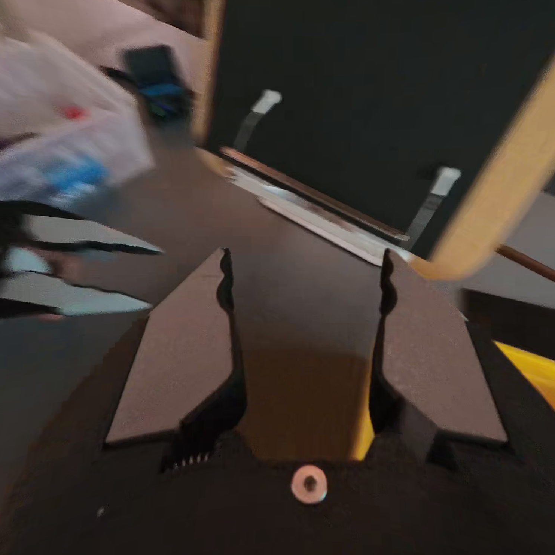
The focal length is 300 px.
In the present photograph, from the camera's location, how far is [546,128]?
0.693 ft

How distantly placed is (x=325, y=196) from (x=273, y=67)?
5.13 inches

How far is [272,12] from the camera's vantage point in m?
0.275

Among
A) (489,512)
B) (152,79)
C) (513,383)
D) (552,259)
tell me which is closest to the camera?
(489,512)

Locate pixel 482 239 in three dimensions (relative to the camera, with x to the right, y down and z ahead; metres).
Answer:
(0.189, -0.035, 0.258)

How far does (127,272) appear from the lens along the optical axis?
38.7 cm

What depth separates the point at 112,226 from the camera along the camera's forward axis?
423mm

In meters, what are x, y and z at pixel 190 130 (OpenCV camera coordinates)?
(-0.142, -0.248, 0.525)

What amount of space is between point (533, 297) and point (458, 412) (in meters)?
0.422

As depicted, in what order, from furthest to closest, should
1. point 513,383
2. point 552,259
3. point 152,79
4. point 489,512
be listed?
point 152,79 > point 552,259 > point 513,383 > point 489,512

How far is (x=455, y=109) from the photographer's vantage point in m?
0.234

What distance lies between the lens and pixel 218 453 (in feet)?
0.193

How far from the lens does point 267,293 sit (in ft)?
1.217

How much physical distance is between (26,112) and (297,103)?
1.490ft

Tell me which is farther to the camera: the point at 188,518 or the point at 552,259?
the point at 552,259

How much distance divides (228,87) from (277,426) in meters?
0.350

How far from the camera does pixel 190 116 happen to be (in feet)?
1.773

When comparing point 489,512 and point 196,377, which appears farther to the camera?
point 196,377

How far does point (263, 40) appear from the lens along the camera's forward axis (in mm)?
288

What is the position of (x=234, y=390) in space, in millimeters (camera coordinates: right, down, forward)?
(-10, 26, 72)

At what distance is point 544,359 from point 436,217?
5.76 inches

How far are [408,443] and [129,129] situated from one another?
1.552 ft
